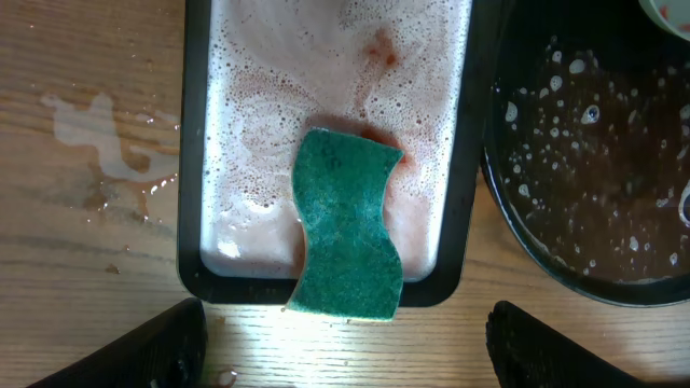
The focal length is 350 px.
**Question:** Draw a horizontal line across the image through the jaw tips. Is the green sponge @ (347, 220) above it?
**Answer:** Yes

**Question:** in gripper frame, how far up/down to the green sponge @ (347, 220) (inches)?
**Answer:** Down by 1.7 in

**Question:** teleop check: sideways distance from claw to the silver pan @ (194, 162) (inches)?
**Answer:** Left by 4.0 in

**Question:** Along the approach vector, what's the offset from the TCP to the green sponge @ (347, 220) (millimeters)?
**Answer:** 126 mm

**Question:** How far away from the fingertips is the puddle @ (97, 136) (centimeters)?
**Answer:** 22.3 cm

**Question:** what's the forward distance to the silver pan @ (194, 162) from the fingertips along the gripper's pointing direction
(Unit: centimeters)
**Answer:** 14.6 cm

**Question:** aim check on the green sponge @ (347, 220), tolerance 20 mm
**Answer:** No

